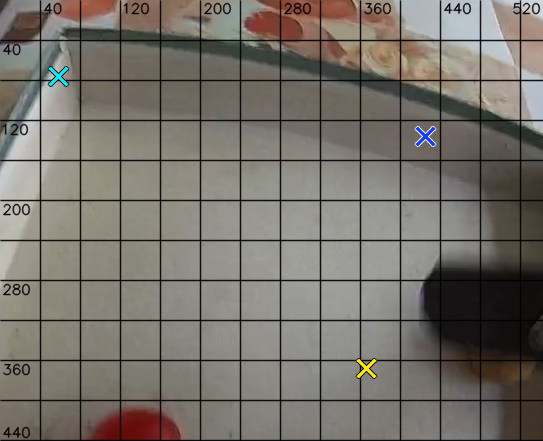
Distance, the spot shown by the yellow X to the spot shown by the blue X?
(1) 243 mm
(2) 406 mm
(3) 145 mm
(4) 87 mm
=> 4
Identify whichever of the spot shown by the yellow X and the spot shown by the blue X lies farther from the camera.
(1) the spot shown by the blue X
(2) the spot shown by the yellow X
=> 1
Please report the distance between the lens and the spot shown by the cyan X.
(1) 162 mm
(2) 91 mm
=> 1
